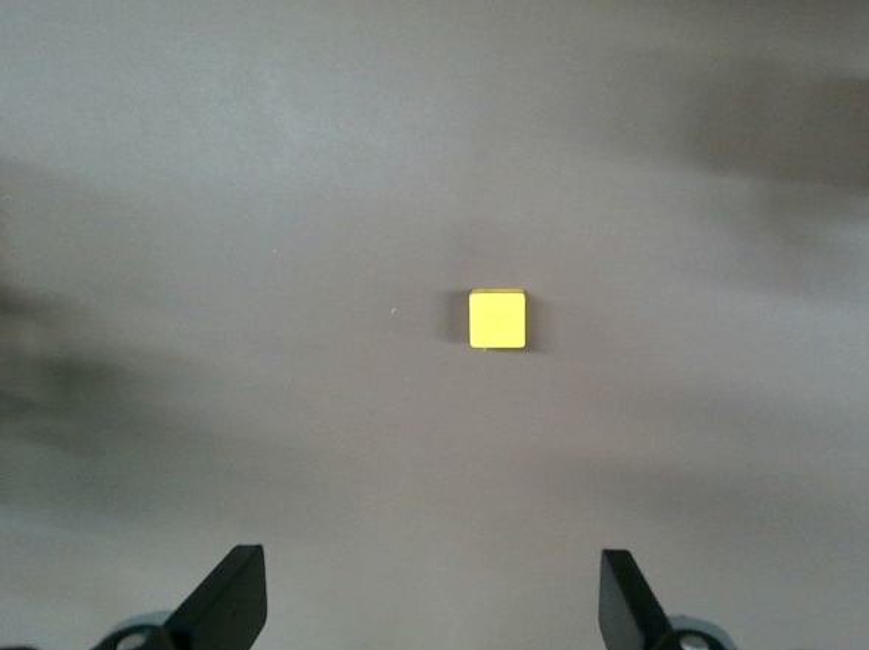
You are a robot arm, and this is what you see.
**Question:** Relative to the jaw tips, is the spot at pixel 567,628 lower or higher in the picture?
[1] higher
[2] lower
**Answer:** [2]

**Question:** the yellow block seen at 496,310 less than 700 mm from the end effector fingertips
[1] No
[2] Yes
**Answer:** [2]

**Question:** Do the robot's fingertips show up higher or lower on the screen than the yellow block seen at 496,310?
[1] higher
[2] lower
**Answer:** [2]

